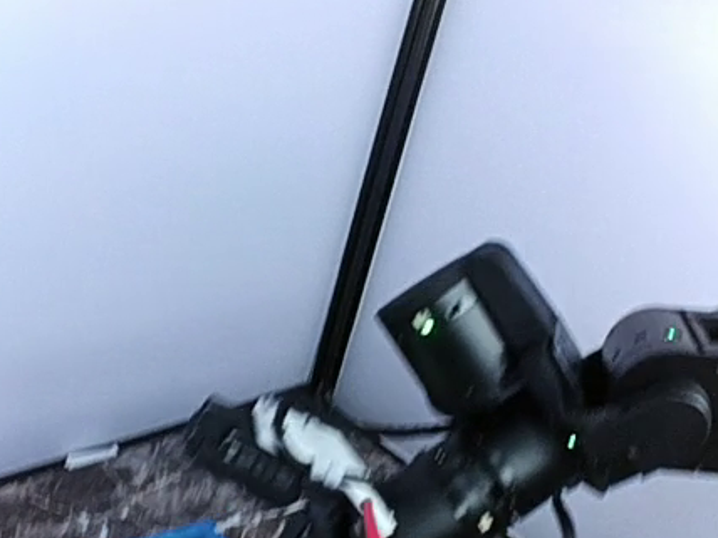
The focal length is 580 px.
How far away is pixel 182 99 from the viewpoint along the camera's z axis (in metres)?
0.52

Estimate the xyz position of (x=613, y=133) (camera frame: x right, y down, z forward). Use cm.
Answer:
(27.0, -14.9, 56.6)

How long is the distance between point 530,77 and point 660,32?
0.16 m

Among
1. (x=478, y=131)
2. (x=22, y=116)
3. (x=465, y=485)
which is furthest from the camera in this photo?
(x=478, y=131)

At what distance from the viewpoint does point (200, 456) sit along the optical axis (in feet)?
0.70

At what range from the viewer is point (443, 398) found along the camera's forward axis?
0.25 m

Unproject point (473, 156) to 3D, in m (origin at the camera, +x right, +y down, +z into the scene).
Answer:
(0.139, -0.138, 0.684)

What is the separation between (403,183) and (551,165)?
0.689 ft

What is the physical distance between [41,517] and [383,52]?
65.1 centimetres

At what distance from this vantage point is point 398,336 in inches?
10.03

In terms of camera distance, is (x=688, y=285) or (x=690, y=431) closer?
(x=690, y=431)

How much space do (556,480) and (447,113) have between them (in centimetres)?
54.6

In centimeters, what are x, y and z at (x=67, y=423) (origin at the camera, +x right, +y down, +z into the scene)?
(-32.0, 16.3, 55.9)

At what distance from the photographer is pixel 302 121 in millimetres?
649

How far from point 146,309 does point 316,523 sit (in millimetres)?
409

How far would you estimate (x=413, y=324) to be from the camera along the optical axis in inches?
9.78

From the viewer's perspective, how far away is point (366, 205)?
30.32 inches

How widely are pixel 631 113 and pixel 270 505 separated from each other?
528 millimetres

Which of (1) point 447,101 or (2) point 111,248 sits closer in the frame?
(2) point 111,248

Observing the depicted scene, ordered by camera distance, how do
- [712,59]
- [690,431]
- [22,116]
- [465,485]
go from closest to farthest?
[690,431] → [465,485] → [22,116] → [712,59]

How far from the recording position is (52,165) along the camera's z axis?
1.476 feet

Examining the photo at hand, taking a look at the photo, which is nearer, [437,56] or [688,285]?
[688,285]

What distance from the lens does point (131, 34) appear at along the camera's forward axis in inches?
17.89
